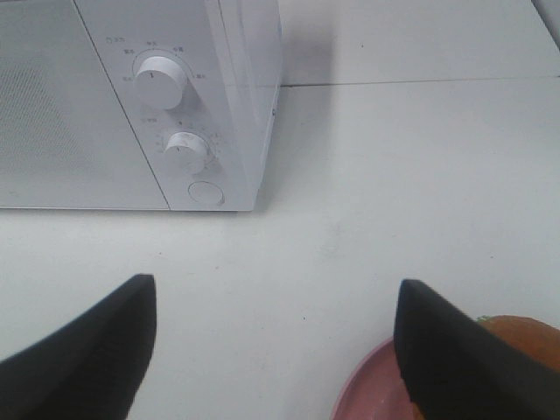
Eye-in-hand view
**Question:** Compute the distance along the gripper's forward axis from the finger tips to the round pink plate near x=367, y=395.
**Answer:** 15.5 cm

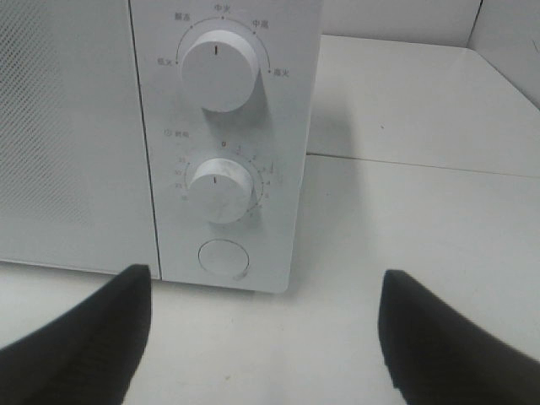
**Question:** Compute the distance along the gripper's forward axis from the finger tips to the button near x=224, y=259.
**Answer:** 15.6 cm

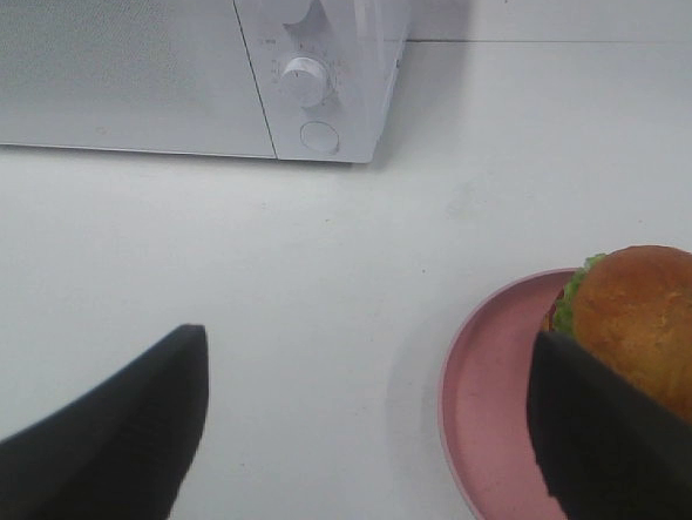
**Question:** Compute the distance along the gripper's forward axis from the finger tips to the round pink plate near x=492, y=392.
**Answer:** 21.6 cm

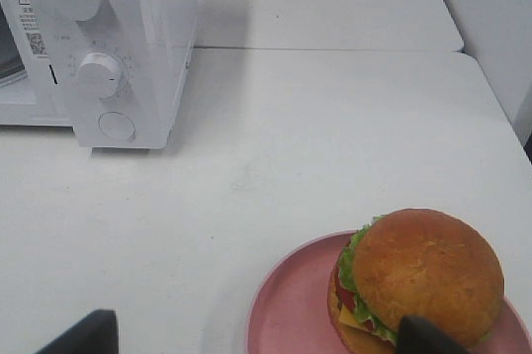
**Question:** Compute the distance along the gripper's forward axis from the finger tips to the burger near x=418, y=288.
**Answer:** 17.1 cm

